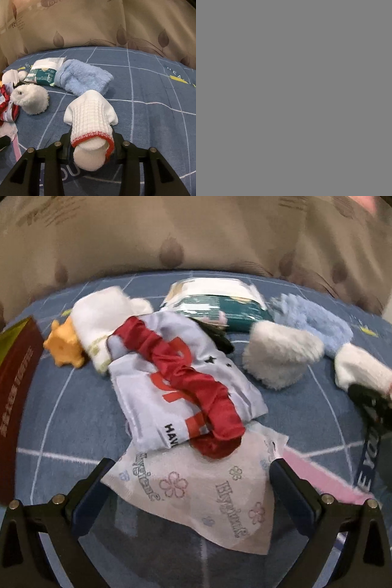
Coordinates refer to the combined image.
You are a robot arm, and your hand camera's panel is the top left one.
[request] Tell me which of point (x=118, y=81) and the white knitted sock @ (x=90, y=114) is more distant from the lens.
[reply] point (x=118, y=81)
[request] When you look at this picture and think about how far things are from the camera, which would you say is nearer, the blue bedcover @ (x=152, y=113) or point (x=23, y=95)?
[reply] point (x=23, y=95)
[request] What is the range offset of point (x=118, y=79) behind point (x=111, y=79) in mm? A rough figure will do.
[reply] 59 millimetres
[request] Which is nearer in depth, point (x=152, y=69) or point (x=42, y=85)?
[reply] point (x=42, y=85)
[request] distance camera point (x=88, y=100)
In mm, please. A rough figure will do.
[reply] 108 millimetres
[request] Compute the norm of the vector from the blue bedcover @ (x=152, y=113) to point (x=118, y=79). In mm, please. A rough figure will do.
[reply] 100 millimetres
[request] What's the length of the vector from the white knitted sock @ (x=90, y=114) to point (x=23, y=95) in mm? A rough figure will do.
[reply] 106 millimetres
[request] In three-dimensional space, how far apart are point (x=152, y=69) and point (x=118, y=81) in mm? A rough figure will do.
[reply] 132 millimetres
